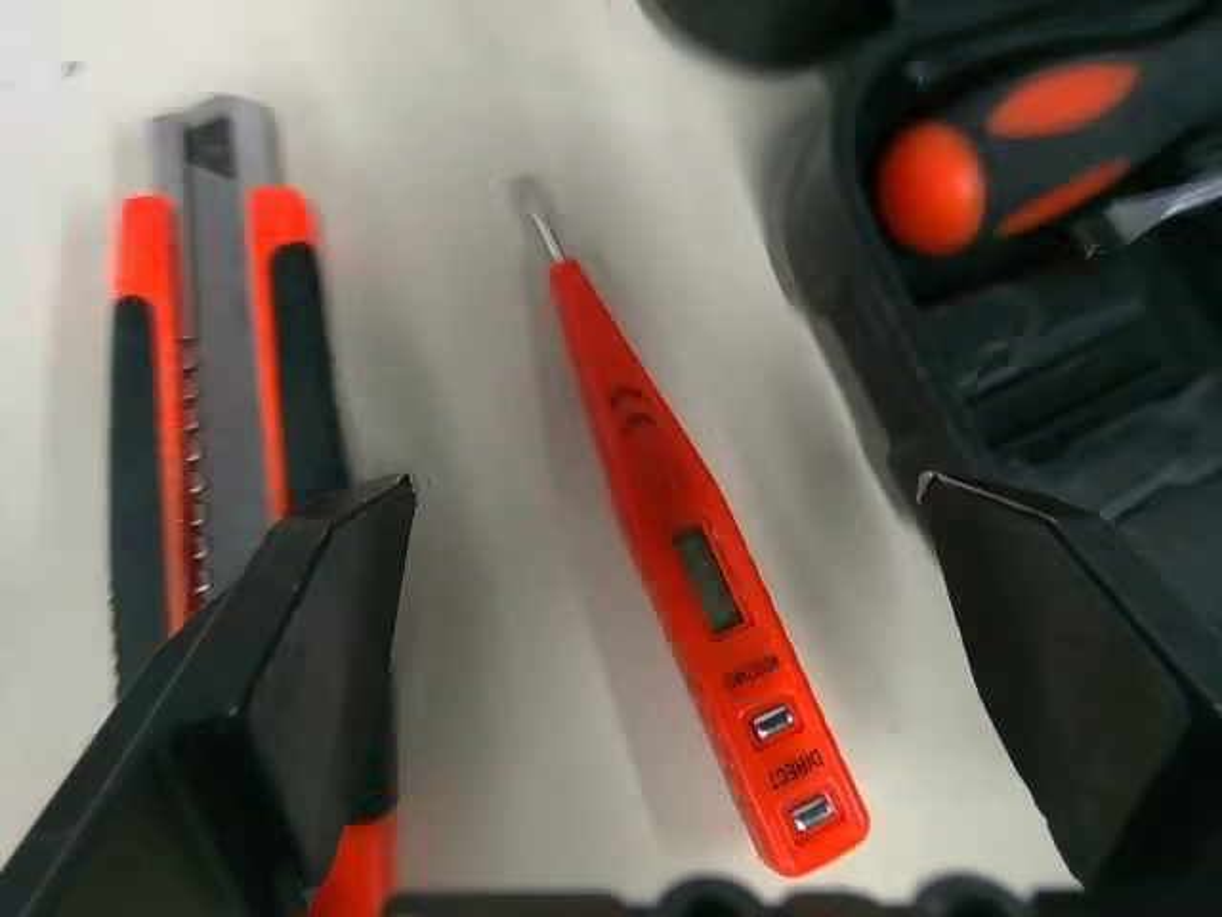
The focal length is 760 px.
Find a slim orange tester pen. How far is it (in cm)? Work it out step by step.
Position in the image: (678, 575)
Endpoints: (533, 214), (827, 865)
Span in the image = √((827 − 533)² + (865 − 214)²) = 714 px
Physical span ≈ 11.4 cm
Distance from the camera = focal length × physical span ÷ span in the image = 760 × 11.4 ÷ 714 = 12.1 cm
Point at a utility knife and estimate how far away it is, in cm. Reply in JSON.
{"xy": [212, 383], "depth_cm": 11.3}
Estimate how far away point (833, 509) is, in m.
0.125
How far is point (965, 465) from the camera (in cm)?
11.6
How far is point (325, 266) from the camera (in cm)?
12.5
